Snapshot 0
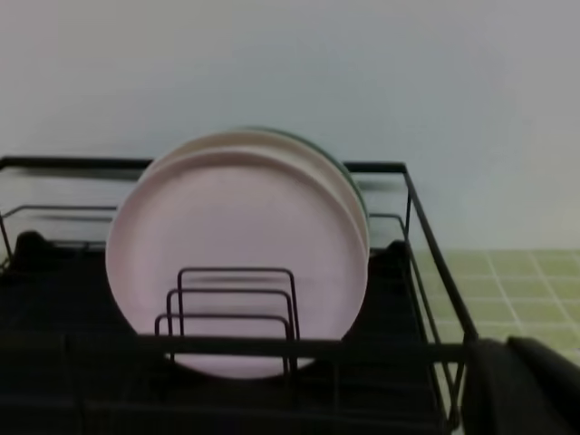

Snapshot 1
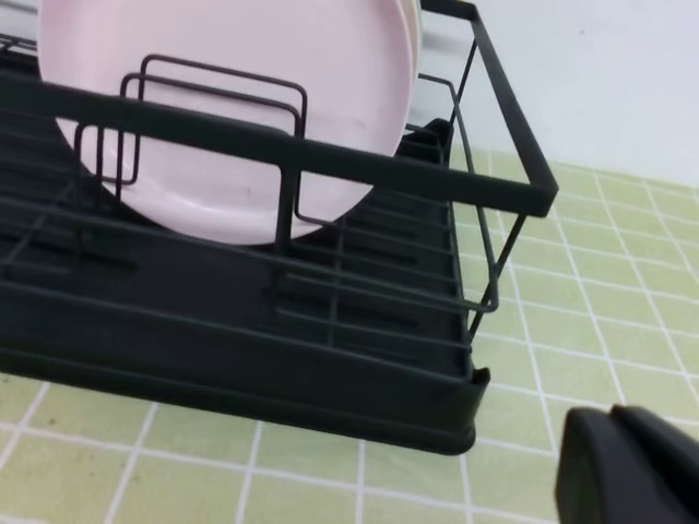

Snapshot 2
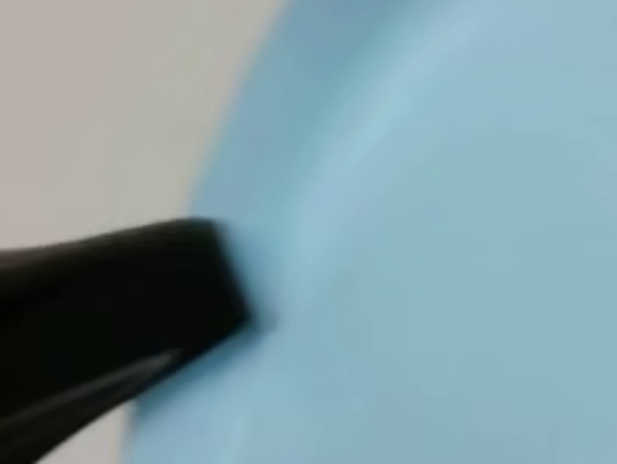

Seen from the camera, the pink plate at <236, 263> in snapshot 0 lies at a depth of 42 cm.
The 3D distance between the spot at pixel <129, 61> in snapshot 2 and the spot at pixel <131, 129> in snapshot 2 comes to 4 cm.
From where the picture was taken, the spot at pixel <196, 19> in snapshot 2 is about 67 cm away.
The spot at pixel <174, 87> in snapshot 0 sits 53 cm from the camera.
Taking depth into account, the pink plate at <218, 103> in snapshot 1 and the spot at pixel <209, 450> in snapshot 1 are 19 cm apart.
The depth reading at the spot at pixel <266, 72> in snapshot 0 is 52 cm.
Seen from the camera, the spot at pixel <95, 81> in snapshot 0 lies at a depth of 53 cm.
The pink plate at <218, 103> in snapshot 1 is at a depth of 36 cm.
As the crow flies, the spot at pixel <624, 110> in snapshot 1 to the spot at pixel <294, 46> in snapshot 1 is 34 cm.
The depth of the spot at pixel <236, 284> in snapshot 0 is 42 cm.
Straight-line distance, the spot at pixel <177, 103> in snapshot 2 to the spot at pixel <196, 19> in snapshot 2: 5 cm.
